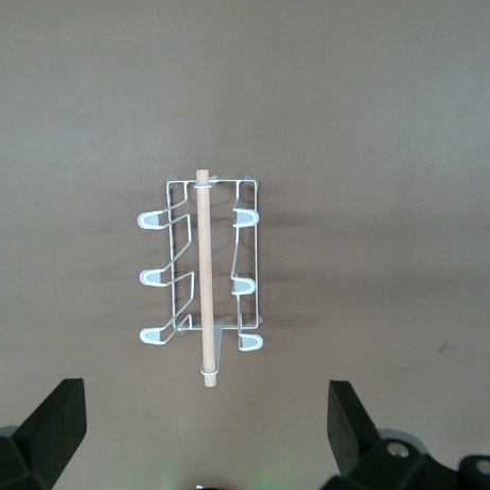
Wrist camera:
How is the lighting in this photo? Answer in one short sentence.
The lighting is soft and rather dim, with faint shadows on the plain surface.
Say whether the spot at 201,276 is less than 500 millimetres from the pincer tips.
yes
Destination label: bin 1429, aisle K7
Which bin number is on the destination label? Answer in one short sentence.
The label says bin 1429.
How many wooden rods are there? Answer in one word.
One
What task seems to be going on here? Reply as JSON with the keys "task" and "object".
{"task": "approaching an object, perhaps to pick it up", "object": "white wire rack with a wooden rod"}
